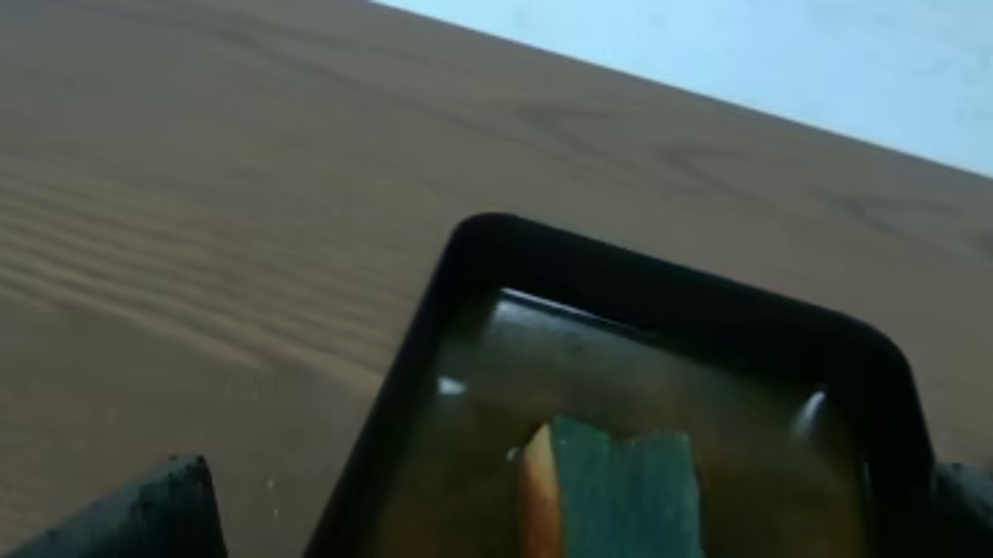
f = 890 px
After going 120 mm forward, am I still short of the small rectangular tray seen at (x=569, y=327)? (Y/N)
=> Y
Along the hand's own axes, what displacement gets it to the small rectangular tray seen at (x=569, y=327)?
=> 1 mm right, 142 mm down, 236 mm forward
